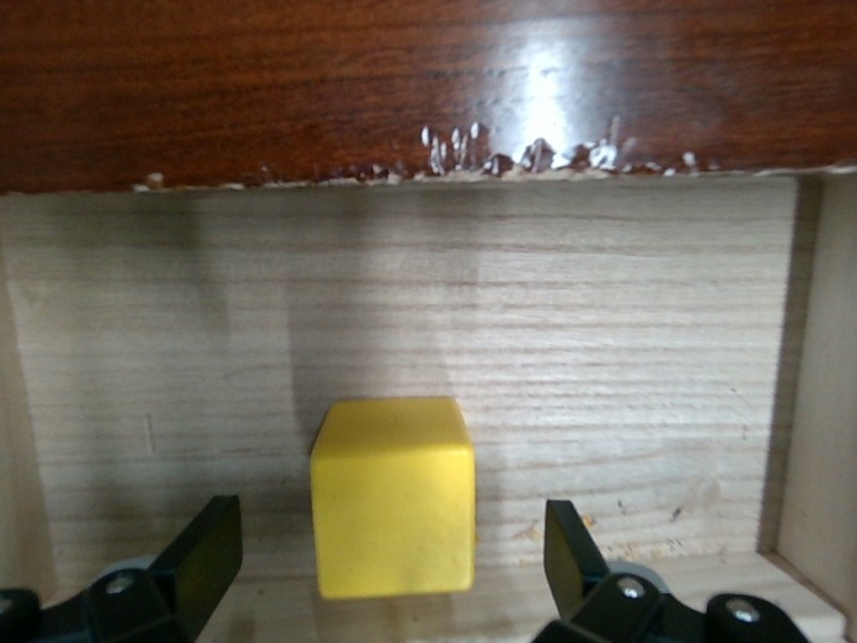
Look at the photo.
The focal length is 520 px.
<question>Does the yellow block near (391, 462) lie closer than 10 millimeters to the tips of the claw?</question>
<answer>No</answer>
